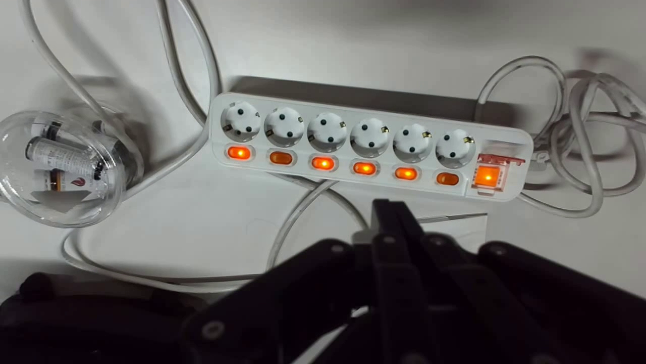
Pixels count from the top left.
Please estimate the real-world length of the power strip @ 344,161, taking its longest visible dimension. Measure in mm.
314 mm.

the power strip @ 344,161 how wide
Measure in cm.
7.3 cm.

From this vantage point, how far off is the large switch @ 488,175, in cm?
37.1 cm.

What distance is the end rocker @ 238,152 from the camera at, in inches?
14.5 in.

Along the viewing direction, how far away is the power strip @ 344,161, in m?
0.369 m.

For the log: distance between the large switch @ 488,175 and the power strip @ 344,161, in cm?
14.5 cm.

